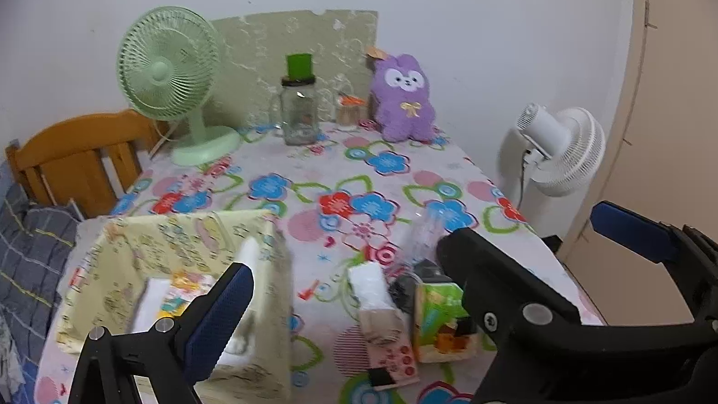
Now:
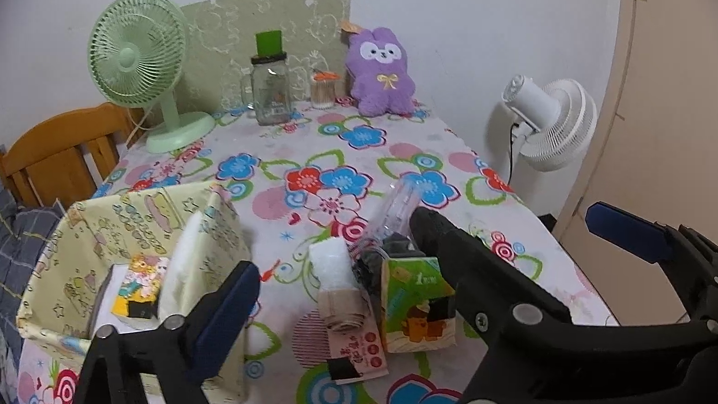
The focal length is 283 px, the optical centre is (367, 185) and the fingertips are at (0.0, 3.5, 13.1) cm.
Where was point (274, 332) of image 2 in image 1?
[317, 346]
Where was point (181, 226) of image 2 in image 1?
[230, 248]
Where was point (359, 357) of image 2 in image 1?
[395, 366]
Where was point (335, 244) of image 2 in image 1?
[373, 269]
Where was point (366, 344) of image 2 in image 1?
[401, 355]
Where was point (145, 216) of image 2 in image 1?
[192, 237]
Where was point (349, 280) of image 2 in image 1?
[385, 300]
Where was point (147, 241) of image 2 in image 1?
[191, 259]
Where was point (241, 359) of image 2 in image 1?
[288, 370]
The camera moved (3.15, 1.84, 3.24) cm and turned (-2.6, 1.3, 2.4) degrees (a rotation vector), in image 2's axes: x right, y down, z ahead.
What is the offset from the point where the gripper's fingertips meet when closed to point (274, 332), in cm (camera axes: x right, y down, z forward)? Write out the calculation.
Same point in image 1: (317, 346)
Lens distortion: too large to triangulate
Estimated depth ≈ 20.5 cm
Right of the camera ≈ -7.8 cm
Down from the camera ≈ 12.4 cm
Offset = (right, down, depth) - fingertips = (-7.8, 12.4, 20.5) - (0.0, 3.5, 13.1) = (-7.8, 8.9, 7.4) cm
Between the fingers? no
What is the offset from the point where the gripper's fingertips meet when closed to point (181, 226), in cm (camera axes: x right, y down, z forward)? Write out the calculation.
Same point in image 1: (230, 248)
Lens distortion: too large to triangulate
Estimated depth ≈ 21.5 cm
Right of the camera ≈ -17.1 cm
Down from the camera ≈ 3.7 cm
Offset = (right, down, depth) - fingertips = (-17.1, 3.7, 21.5) - (0.0, 3.5, 13.1) = (-17.1, 0.2, 8.4) cm
Between the fingers? no
